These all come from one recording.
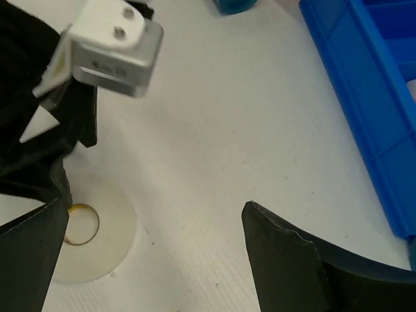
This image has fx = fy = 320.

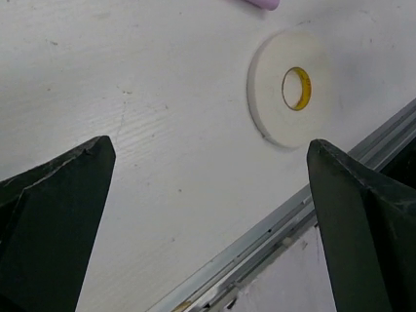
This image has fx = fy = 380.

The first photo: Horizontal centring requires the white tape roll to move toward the right.
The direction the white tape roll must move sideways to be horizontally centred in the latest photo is left.
